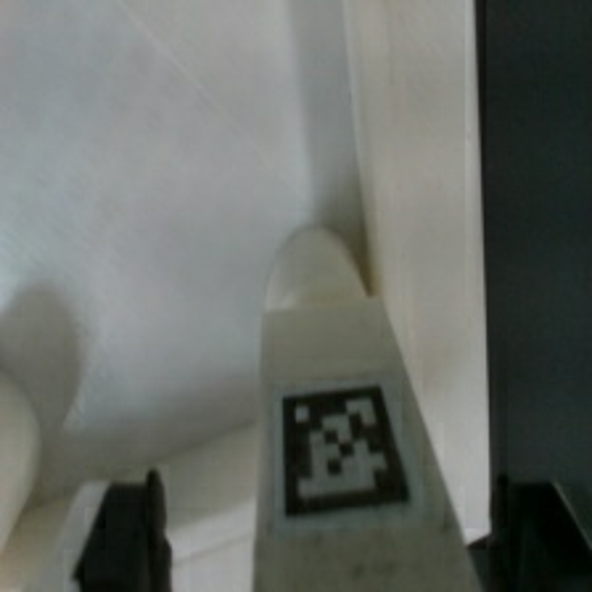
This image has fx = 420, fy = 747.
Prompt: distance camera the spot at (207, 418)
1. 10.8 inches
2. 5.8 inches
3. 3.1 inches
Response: 2

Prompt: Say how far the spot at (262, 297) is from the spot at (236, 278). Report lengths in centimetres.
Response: 0.9 centimetres

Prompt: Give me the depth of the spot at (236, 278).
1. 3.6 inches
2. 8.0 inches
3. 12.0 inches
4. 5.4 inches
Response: 4

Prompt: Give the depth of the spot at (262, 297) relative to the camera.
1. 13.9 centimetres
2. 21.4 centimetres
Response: 1

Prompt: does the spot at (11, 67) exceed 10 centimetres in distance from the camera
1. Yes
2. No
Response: 1

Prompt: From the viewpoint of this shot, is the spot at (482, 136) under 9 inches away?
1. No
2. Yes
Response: 2

